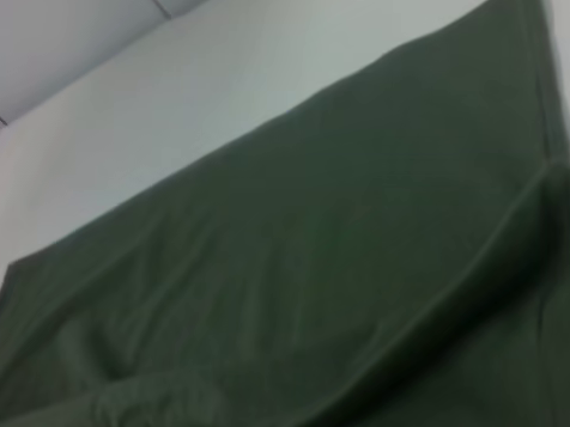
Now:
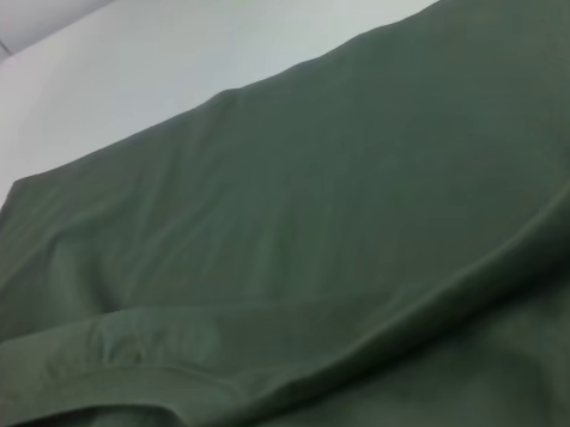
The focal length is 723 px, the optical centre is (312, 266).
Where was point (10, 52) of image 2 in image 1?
[5, 122]
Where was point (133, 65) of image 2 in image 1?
[122, 126]
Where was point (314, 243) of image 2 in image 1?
[305, 301]
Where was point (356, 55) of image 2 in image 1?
[331, 105]
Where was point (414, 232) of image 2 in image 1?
[398, 284]
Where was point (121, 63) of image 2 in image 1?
[110, 126]
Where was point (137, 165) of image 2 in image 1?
[133, 230]
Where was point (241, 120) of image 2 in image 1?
[228, 177]
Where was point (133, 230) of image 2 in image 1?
[134, 297]
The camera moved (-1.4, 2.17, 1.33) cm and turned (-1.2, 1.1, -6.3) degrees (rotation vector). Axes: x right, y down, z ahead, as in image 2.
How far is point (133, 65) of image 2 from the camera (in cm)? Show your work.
In image 1: (122, 126)
Lens distortion: small
With the camera's turn undone = (122, 126) rotated by (1.2, -1.1, 6.3) degrees = (124, 88)
Disparity in y = 88 - 65 = 23 px
Pixels from centre = 88 - 266 = -178 px
Depth = (focal length * move down - pixels from centre * move ahead) / disparity = (723 * 2.17 - (-178) * 1.33) / 23 = (1568.91 - (-236.74)) / 23 = 1805.65 / 23 = 78.5 cm
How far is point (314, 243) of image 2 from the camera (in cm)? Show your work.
In image 1: (305, 301)
Lens distortion: small
With the camera's turn undone = (305, 301) rotated by (1.2, -1.1, 6.3) degrees = (288, 284)
Disparity in y = 284 - 243 = 41 px
Pixels from centre = 284 - 266 = 18 px
Depth = (focal length * move down - pixels from centre * move ahead) / disparity = (723 * 2.17 - 18 * 1.33) / 41 = (1568.91 - 23.94) / 41 = 1544.97 / 41 = 37.7 cm
